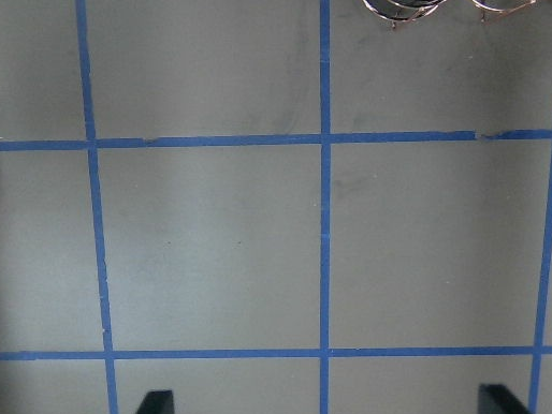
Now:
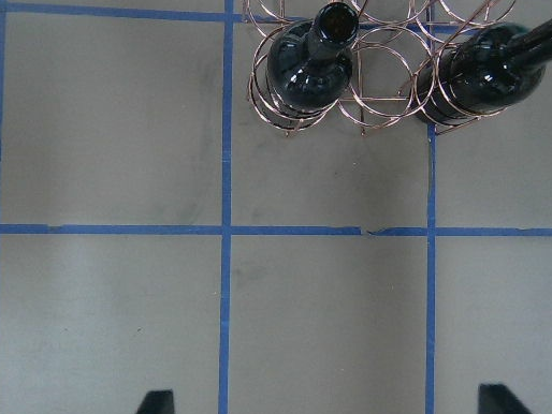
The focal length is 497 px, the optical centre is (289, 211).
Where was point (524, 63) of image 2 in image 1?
out of view
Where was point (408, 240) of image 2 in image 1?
[529, 144]
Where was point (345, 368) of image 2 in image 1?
[452, 281]
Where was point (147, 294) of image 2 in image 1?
[246, 207]
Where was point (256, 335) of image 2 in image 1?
[358, 247]
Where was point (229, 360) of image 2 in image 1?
[330, 272]
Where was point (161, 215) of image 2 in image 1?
[256, 124]
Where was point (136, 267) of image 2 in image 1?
[234, 180]
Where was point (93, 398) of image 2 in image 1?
[200, 306]
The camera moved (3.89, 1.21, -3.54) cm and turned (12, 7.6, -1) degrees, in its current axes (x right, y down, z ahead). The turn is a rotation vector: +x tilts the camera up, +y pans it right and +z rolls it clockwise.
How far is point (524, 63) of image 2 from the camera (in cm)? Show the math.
In image 1: out of view, so can't triangulate
Estimated depth ≈ 38.0 cm
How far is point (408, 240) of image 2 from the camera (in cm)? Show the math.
In image 1: (529, 144)
Lens distortion: small
Corrected for the turn = (529, 144) rotated by (-12, -7.6, 1) degrees = (451, 253)
Parallax in x = 451 - 408 = 43 px
Pixels from centre = 451 - 289 = 162 px
Depth = (focal length * move right - pixels from centre * move ahead) / parallax = (497 * 3.89 - 162 * (-3.54)) / 43 = (1933.33 - (-573.48)) / 43 = 2506.81 / 43 = 58.3 cm
